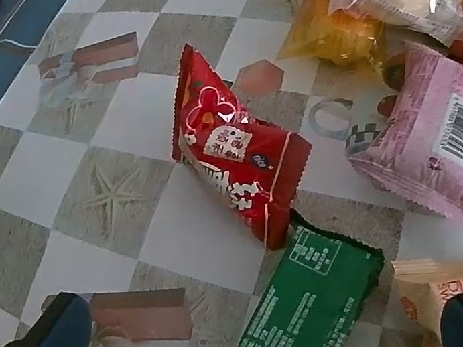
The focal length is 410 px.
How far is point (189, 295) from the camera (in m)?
0.200
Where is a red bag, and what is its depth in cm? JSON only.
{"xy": [252, 161], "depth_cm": 17.1}
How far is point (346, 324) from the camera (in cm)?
16.1
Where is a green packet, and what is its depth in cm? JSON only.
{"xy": [323, 279], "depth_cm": 17.1}
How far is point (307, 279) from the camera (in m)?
0.172
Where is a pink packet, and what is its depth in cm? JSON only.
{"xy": [424, 151], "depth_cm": 17.6}
